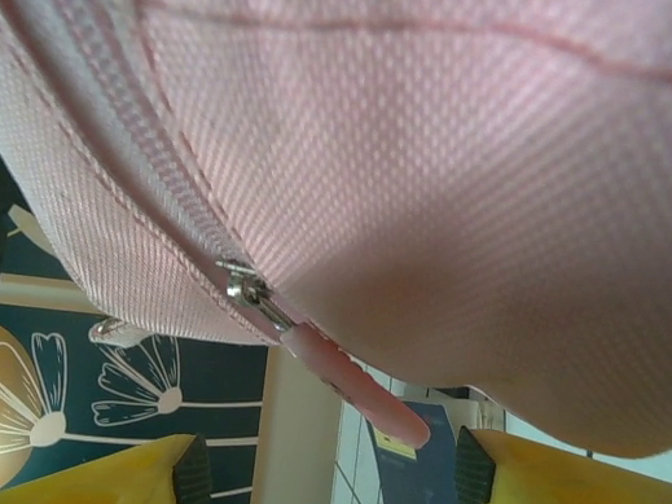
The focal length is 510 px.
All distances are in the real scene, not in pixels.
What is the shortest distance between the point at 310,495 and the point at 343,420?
0.450 feet

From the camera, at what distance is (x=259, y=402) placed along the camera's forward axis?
743 millimetres

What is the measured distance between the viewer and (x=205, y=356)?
740 mm

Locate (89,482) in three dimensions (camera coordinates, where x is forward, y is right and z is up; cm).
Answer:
(6.9, -3.4, -3.2)

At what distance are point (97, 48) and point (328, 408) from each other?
2.409ft

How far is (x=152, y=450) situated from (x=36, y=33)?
0.062 metres

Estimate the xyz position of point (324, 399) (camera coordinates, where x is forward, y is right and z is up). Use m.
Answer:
(0.752, -0.017, -0.219)

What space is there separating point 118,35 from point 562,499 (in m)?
0.084

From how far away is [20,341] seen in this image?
27.62 inches

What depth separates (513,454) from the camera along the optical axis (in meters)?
0.078

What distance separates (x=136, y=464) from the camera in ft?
0.247

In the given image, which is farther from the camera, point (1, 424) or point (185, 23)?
point (1, 424)

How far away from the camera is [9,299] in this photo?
70.3 centimetres

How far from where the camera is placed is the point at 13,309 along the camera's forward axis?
0.703m

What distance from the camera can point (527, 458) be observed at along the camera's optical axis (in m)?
0.077

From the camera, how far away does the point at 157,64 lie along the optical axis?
0.064m

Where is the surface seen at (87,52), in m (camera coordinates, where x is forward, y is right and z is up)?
(0.065, -0.032, 0.026)

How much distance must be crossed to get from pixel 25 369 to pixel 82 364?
0.077 metres

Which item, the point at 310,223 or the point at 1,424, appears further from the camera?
the point at 1,424
